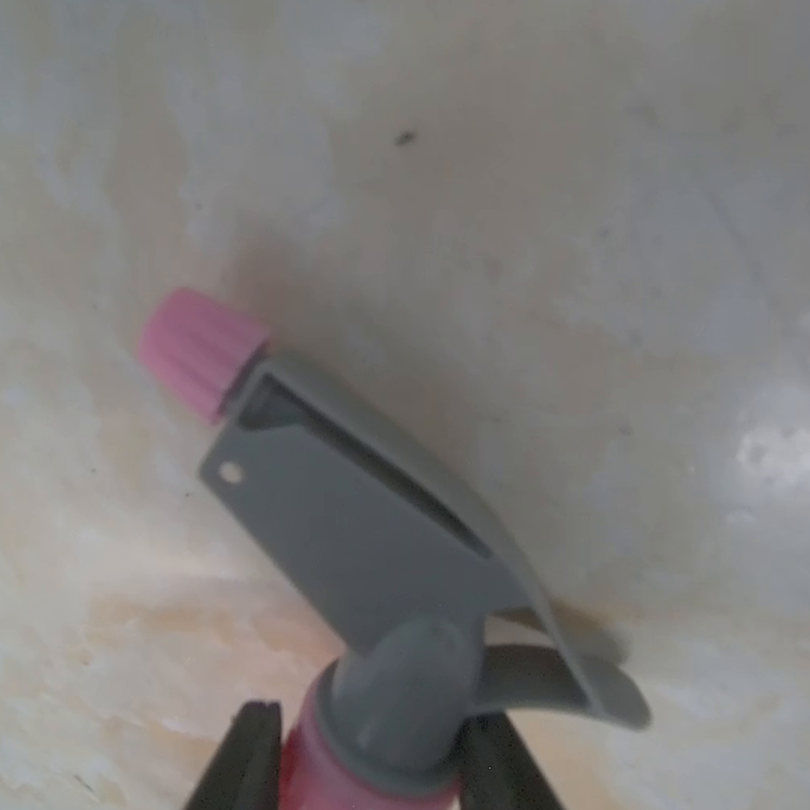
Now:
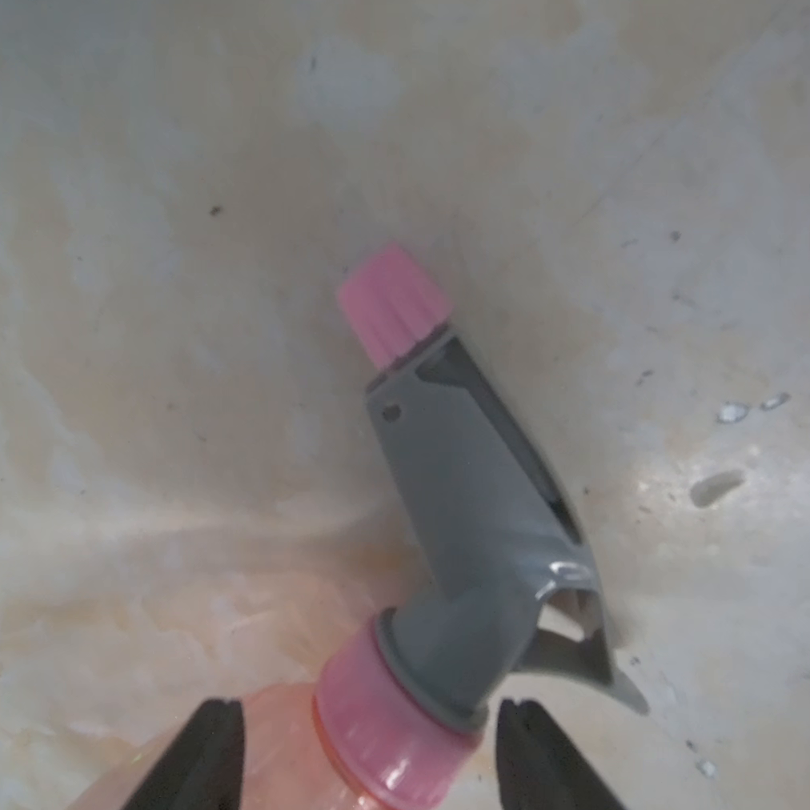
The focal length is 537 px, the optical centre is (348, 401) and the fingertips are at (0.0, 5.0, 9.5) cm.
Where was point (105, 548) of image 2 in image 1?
[210, 556]
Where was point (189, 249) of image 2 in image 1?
[355, 193]
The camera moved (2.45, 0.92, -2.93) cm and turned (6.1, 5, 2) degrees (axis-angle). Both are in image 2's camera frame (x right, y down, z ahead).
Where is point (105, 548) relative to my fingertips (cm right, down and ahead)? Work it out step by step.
In image 1: (210, 556)
Lens distortion: small
Without the rotation = (210, 556) rotated by (-6.1, -5, -2) degrees = (159, 631)
Shift in y = 631 − 548 = 83 px
Pixels from centre = 631 − 401 = 230 px
Depth = (focal length × move down − pixels from centre × move ahead) / shift = (537 × 0.92 − 230 × (-2.93)) / 83 = (494.04 − (-673.9)) / 83 = 1167.94 / 83 = 14.1 cm
Right of the camera ≈ -6.4 cm
Down from the camera ≈ 3.6 cm
Offset = (right, down, depth) − fingertips = (-6.4, 3.6, 14.1) − (0.0, 5.0, 9.5) = (-6.4, -1.4, 4.6) cm
Between the fingers? no
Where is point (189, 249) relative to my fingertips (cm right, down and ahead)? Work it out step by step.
In image 1: (355, 193)
Lens distortion: small
Without the rotation = (355, 193) rotated by (-6.1, -5, -2) degrees = (303, 257)
Shift in x = 303 − 189 = 114 px
Pixels from centre = 303 − 348 = -45 px
Depth = (focal length × move right − pixels from centre × move ahead) / shift = (537 × 2.45 − (-45) × (-2.93)) / 114 = (1315.65 − 131.85) / 114 = 1183.8 / 114 = 10.4 cm
Right of the camera = (x − centre x) × depth / focal length = (189 − 348) × 10.4 / 537 = -3.1 cm
Down from the camera = (y − centre y) × depth / focal length = (249 − 401) × 10.4 / 537 = -2.9 cm
Offset = (right, down, depth) − fingertips = (-3.1, -2.9, 10.4) − (0.0, 5.0, 9.5) = (-3.1, -7.9, 0.9) cm
Between the fingers? no
